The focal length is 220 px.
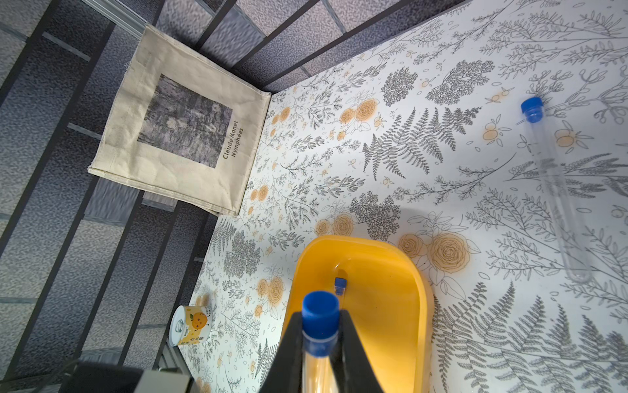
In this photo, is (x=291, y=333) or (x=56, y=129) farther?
(x=56, y=129)

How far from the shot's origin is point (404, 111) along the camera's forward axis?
329 mm

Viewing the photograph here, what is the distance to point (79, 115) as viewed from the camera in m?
0.500

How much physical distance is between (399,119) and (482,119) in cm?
10.5

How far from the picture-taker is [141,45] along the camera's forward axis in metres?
0.488

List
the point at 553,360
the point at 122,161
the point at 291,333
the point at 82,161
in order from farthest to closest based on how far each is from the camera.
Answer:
the point at 82,161 → the point at 122,161 → the point at 553,360 → the point at 291,333

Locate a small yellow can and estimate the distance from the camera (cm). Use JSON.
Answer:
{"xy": [191, 325], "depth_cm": 47.3}

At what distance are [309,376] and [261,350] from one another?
1.183 feet

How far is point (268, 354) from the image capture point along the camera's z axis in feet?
1.195

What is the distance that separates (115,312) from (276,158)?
55.1 centimetres

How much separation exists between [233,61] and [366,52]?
1.270 feet

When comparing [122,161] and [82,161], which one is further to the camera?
[82,161]

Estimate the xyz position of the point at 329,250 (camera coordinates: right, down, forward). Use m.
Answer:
(0.016, 0.064, 0.289)

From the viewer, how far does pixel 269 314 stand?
1.286 ft

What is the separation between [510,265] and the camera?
0.661 ft

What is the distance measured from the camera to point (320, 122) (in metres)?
0.460

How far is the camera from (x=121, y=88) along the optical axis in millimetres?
456

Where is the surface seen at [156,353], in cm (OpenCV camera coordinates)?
(-45.7, 41.1, 62.5)
